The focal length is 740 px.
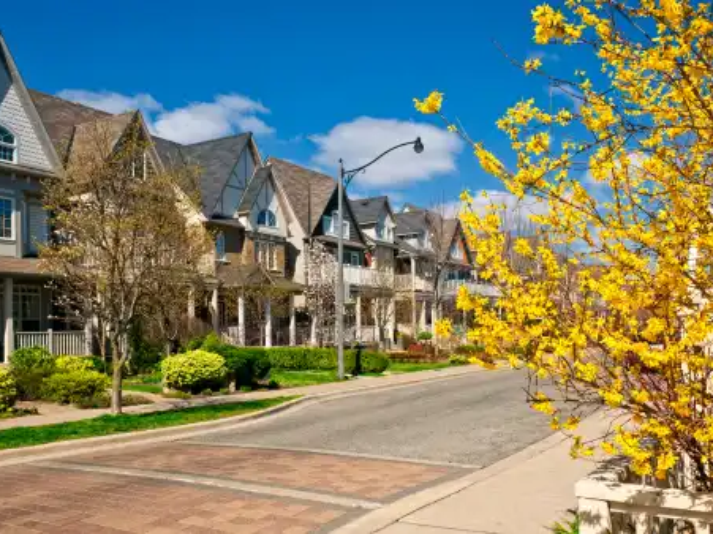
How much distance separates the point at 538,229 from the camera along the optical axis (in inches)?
186

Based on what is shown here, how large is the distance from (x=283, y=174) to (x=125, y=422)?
32544 mm

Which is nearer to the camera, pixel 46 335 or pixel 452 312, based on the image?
pixel 46 335

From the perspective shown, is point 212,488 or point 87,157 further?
point 87,157

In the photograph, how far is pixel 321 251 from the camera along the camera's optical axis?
41.9 m

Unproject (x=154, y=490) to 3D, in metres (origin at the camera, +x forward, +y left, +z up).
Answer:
(8.80, 2.41, -2.67)

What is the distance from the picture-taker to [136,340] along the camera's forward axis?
86.5 feet

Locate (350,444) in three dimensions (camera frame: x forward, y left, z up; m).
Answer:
(12.47, 0.11, -2.99)

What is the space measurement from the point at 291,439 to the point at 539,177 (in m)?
9.74

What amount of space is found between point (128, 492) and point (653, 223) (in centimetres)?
705

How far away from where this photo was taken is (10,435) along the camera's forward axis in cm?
1294

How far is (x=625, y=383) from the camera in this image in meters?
4.22

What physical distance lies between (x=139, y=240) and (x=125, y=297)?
4.26 ft

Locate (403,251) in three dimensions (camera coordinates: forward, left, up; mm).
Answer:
(53747, -3416, 1083)

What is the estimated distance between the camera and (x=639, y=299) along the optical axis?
3.86 m

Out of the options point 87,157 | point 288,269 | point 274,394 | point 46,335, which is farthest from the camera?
point 288,269

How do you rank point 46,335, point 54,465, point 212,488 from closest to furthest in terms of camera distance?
point 212,488 → point 54,465 → point 46,335

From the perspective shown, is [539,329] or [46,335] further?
[46,335]

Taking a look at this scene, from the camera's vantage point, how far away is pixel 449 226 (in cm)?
6091

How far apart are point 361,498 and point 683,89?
6171 millimetres

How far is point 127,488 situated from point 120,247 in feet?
24.4

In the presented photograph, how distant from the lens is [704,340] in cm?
397

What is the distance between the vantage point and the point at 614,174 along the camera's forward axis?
4347 mm
